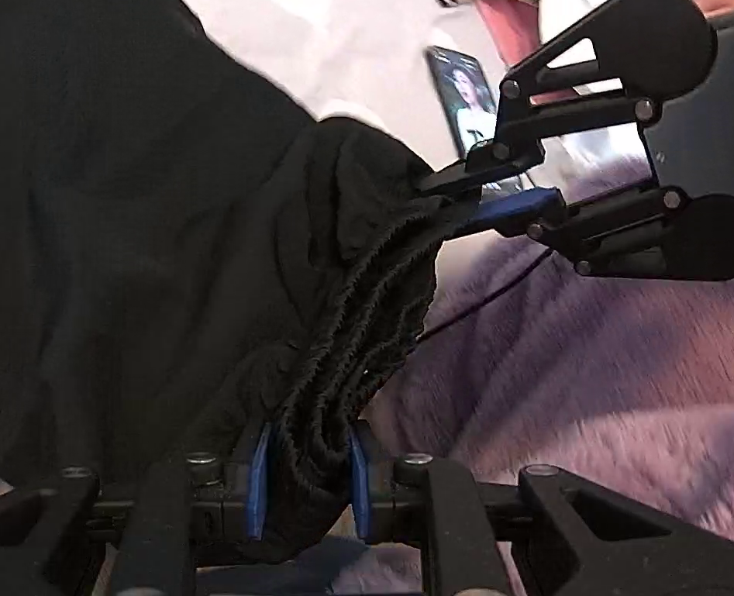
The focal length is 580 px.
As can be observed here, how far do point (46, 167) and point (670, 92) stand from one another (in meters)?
0.278

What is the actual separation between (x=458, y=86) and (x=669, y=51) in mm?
330

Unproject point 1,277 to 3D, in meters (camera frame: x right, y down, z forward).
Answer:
(-0.159, -0.009, 0.217)

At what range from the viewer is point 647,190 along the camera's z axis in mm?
225

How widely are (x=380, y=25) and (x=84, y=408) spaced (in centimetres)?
39.5

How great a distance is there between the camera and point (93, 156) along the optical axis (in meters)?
0.258

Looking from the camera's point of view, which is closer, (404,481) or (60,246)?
(404,481)

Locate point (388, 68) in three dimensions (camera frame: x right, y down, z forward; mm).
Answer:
(20, -188, 450)

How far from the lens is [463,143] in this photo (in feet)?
1.531

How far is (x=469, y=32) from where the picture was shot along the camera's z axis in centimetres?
56.5

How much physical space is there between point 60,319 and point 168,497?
17.8 centimetres

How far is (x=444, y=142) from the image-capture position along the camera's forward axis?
46.5 cm

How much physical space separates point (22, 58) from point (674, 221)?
12.77 inches

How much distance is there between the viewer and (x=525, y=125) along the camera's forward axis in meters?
0.223

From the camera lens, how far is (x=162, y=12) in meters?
0.298

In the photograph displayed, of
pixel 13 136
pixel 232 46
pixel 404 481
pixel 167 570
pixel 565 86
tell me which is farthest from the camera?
pixel 232 46

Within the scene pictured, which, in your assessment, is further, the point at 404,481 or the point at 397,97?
the point at 397,97

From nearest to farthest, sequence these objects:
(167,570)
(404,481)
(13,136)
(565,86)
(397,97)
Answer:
1. (167,570)
2. (404,481)
3. (565,86)
4. (13,136)
5. (397,97)

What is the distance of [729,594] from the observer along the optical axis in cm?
5.4

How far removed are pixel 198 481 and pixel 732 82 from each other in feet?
0.699

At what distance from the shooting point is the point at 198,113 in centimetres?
29.6

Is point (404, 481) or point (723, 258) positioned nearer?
point (404, 481)

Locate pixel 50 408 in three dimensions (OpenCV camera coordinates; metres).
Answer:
(-0.133, 0.047, 0.216)
